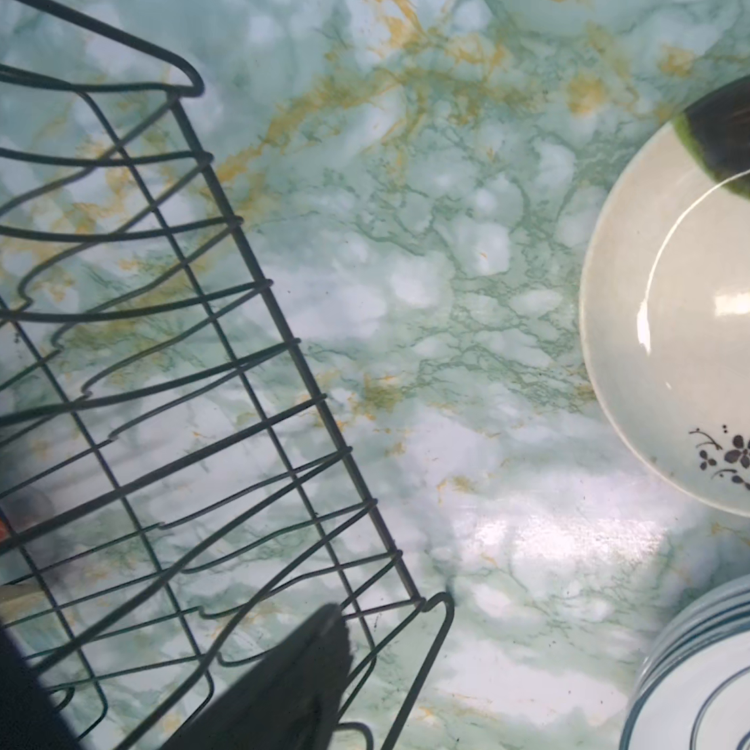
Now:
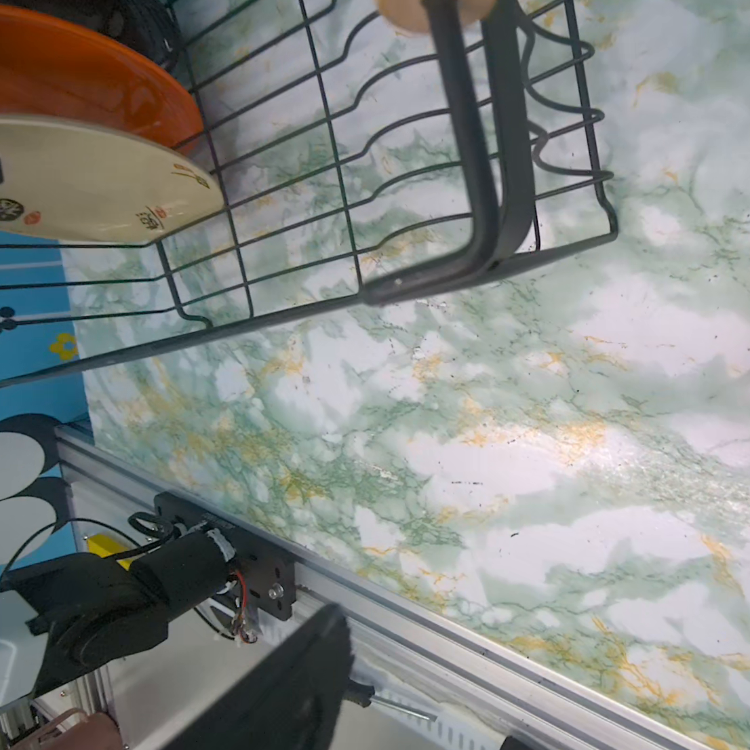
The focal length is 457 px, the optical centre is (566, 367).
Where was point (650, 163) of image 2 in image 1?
[468, 548]
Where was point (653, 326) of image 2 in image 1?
[511, 684]
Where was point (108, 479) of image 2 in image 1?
out of view
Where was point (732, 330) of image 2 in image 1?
[582, 686]
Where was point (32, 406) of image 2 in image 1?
out of view
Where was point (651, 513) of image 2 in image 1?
out of view
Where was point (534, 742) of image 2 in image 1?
out of view
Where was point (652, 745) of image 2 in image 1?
out of view
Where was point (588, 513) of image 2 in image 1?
out of view
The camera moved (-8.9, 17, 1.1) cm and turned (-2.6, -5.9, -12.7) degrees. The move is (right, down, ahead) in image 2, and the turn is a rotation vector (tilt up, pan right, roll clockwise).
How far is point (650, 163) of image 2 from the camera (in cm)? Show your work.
Match in image 1: (468, 548)
Lens distortion: small, but non-square pixels can throw off triangulation
Depth by eye ≈ 24.1 cm
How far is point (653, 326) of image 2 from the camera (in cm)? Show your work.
Match in image 1: (511, 684)
Lens distortion: small, but non-square pixels can throw off triangulation
Depth by eye ≈ 25.8 cm
